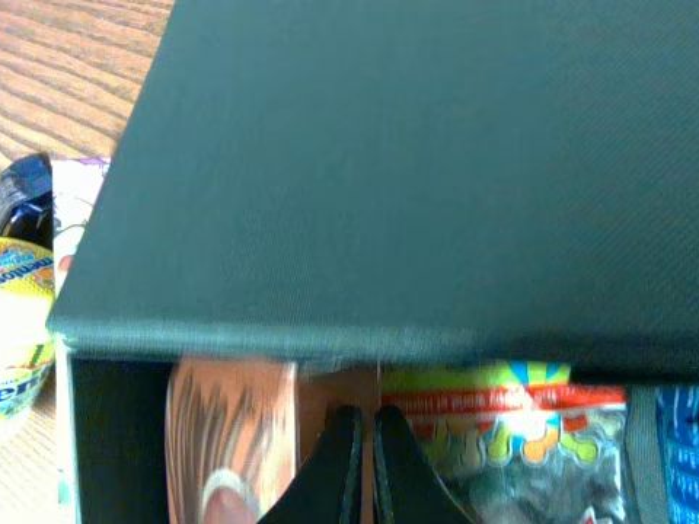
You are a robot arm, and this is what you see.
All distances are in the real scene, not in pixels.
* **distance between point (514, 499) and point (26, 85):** 288 mm
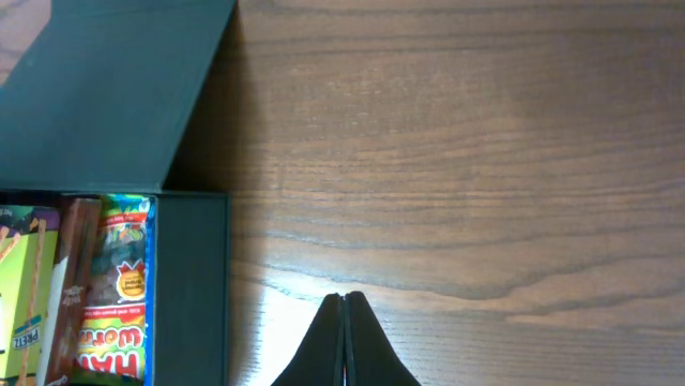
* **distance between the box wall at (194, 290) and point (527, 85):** 272 mm
